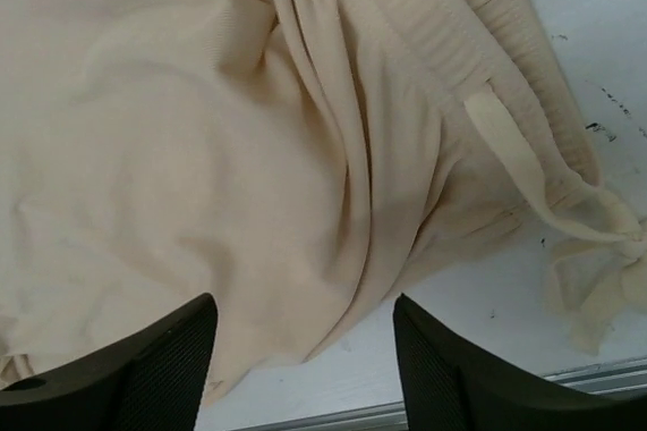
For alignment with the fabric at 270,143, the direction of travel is left.
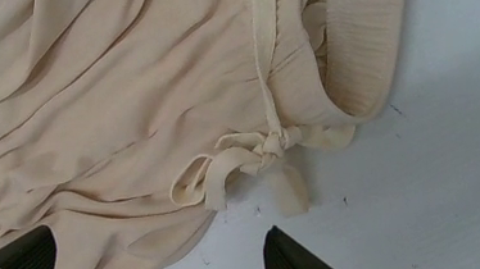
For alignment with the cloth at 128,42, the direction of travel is left.
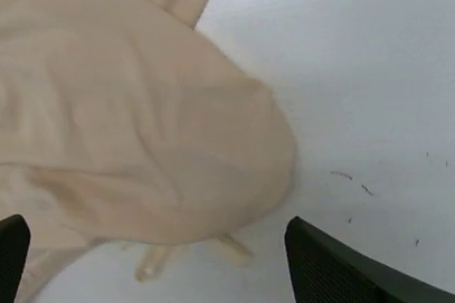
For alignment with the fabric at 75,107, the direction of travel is left.
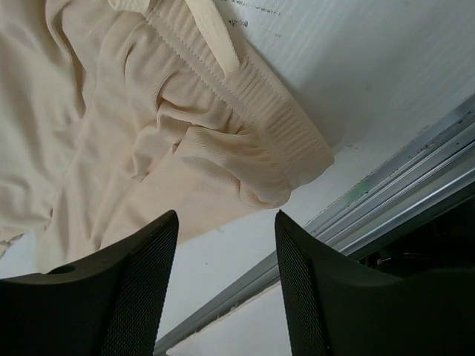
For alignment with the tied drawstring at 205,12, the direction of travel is left.
